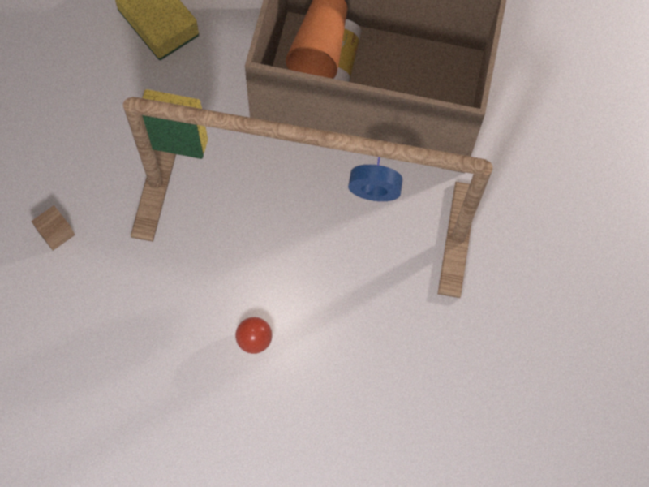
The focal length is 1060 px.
**How much distance separates the camera from the point at (286, 72) (meters)? Return JSON.**
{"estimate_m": 1.30}

**At what distance from the camera does the point at (65, 153) appear (meters)? Return JSON.**
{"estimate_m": 1.44}

**When you look at this picture and think about how far things are from the camera, which would you say is nearer, the point at (404, 79) or the sponge at pixel (175, 131)? Return JSON.**
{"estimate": "sponge at pixel (175, 131)"}

**How far is the point at (560, 435) from where the picture was taken (meters)? Return JSON.**
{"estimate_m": 1.32}

**Depth of the point at (416, 112) from the viewer (meters)? Return JSON.**
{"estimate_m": 1.32}

**How far is the ball at pixel (253, 335) from me, looking through this camera (meters)? Return JSON.**
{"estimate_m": 1.31}

**Work out how far the point at (286, 72) is from the sponge at pixel (175, 131). Measure in meters. Return JSON.**
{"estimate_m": 0.16}

**Estimate how far from the lens the cup at pixel (319, 36) is. Measure in meters. Return JSON.**
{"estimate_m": 1.37}

